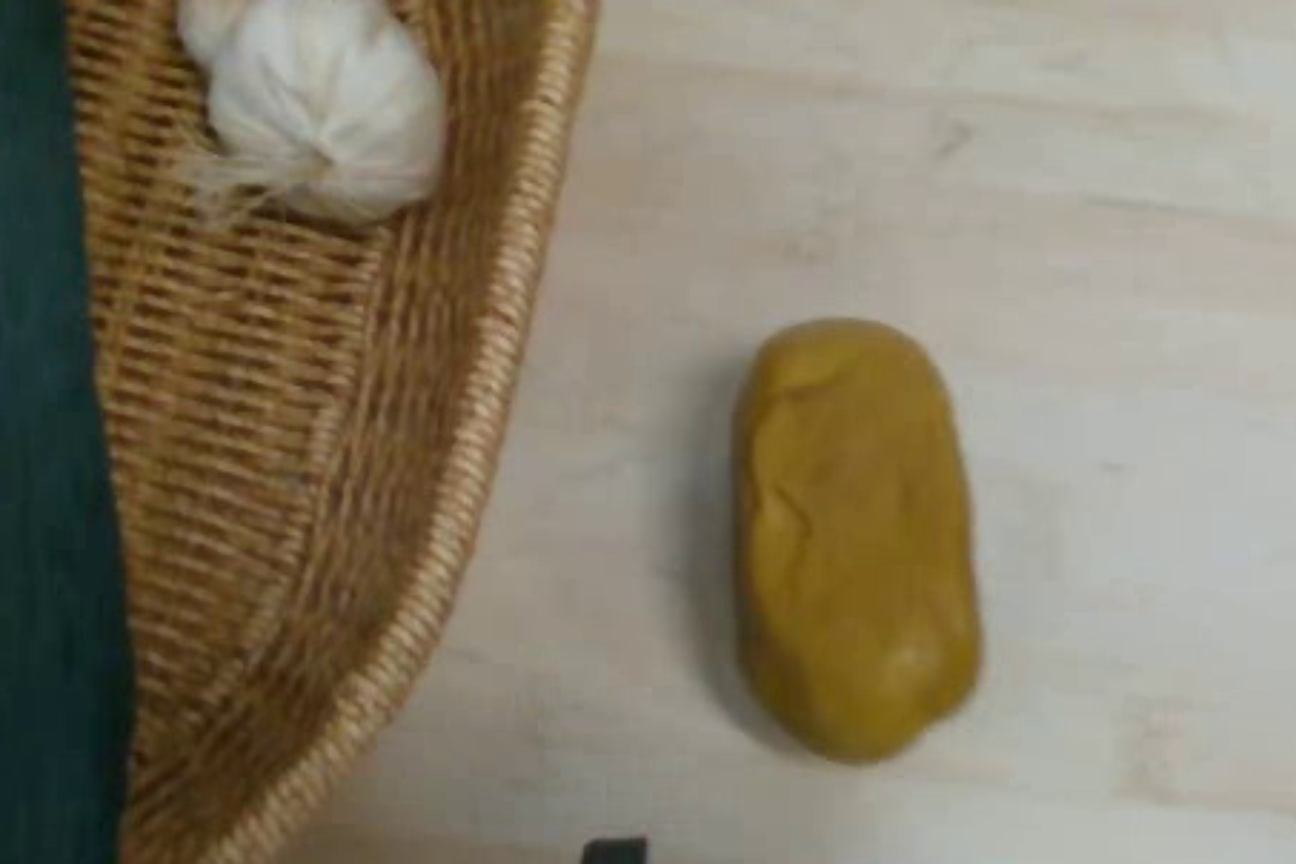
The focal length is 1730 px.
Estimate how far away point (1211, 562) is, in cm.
39.8
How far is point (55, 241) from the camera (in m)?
0.345
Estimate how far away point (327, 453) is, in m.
0.383
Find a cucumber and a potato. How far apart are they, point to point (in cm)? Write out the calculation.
Cucumber: at (10, 633), depth: about 30.6 cm
Potato: at (859, 539), depth: about 34.5 cm
Gap across the image: about 15.3 cm
Depth gap = 34.5 - 30.6 = 3.9 cm
Distance = sqrt(gap across the image^2 + depth gap^2) = sqrt(15.3^2 + 3.9^2) = 15.8 cm
